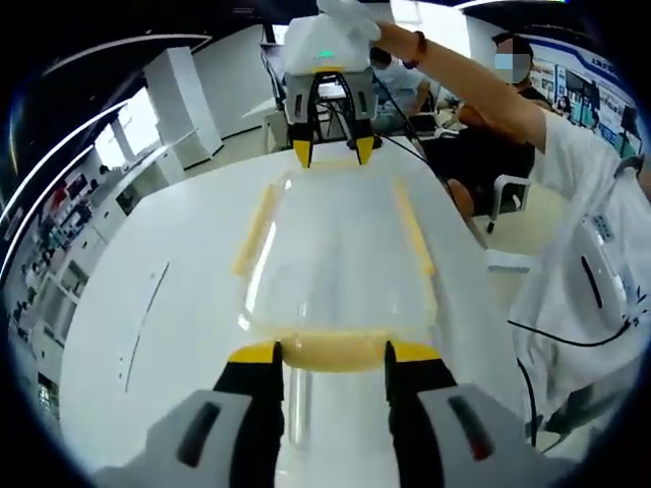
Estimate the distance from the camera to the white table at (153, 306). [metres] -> approx. 0.291 m
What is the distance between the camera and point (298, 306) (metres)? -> approx. 0.229 m
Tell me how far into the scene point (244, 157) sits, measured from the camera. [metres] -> approx. 2.894 m
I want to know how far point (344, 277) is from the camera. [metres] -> approx. 0.243 m
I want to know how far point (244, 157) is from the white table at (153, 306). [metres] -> approx. 3.124 m
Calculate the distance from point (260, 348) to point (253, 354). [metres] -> approx. 0.007 m
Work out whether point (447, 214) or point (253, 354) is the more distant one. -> point (447, 214)
